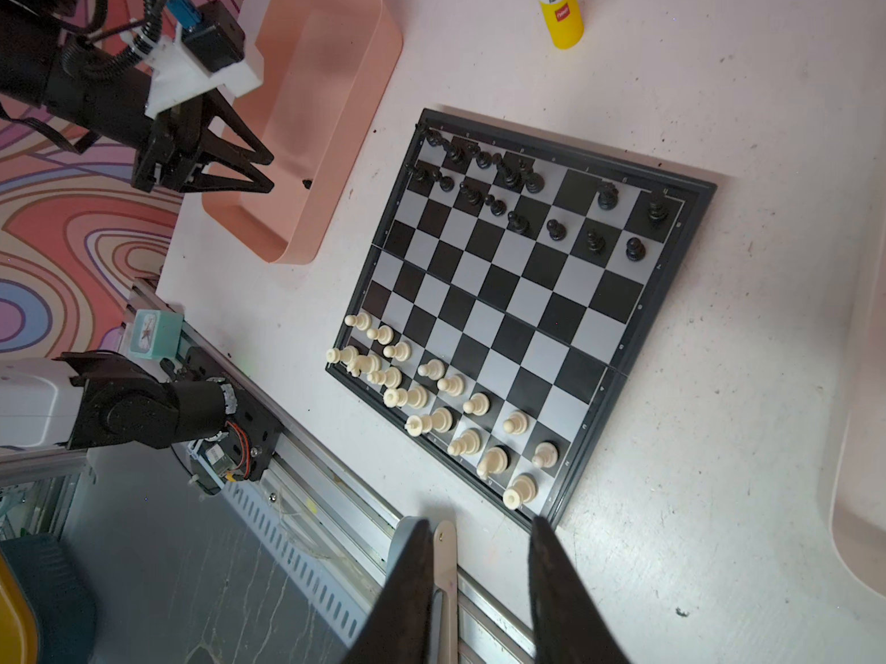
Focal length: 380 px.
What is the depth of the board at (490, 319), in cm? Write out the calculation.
Actual span ≈ 24.8 cm
Edge pixels: (428, 452), (571, 146)
Apparent span = √((571 − 428)² + (452 − 146)²) = 338 px
Depth = focal length × actual span ÷ apparent span = 380 × 24.8 ÷ 338 = 27.9 cm
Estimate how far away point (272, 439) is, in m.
0.423
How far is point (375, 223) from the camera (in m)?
0.392
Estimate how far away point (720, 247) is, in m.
0.252
